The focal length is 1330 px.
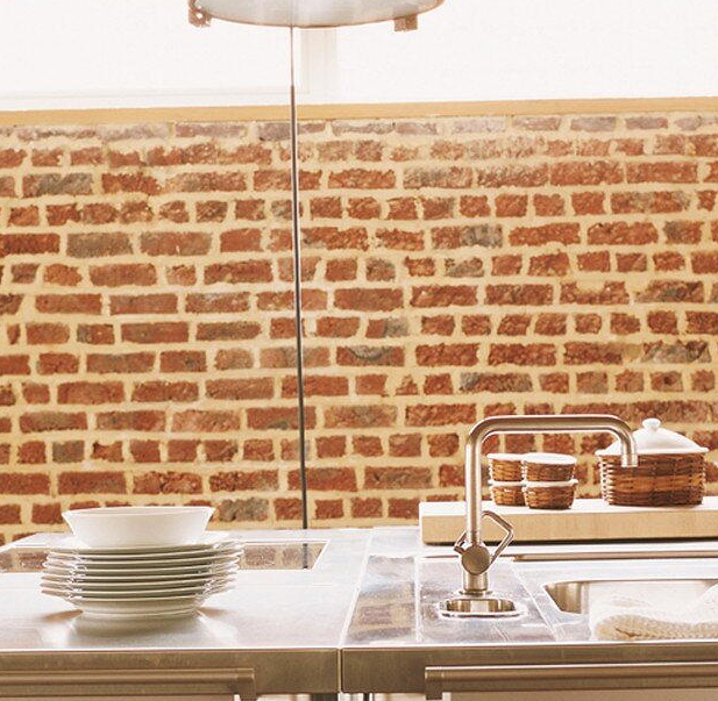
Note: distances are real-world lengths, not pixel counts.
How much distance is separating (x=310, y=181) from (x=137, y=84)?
0.68m

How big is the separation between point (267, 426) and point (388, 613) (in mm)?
2257

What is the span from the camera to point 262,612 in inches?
76.9

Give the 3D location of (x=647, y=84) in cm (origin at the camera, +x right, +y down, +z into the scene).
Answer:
(93, -86, 433)

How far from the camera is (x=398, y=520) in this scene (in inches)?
164

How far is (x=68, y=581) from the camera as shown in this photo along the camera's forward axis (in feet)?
6.31

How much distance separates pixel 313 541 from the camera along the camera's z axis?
2.87 metres

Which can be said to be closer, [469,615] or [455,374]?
[469,615]

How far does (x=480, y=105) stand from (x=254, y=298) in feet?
3.05

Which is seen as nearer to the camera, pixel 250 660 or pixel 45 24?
pixel 250 660

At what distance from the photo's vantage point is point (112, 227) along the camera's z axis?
13.8 feet

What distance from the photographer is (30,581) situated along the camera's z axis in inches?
90.8

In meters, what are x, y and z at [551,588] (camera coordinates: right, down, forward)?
(0.33, 0.41, 2.28)

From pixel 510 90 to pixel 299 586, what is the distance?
253 centimetres

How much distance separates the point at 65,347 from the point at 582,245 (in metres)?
1.66

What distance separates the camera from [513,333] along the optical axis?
418cm

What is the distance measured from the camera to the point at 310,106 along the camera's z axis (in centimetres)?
419

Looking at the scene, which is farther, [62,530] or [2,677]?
[62,530]

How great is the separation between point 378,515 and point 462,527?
4.56 feet

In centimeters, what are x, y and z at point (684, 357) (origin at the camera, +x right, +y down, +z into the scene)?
(102, 2, 417)

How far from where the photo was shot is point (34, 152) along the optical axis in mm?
4214
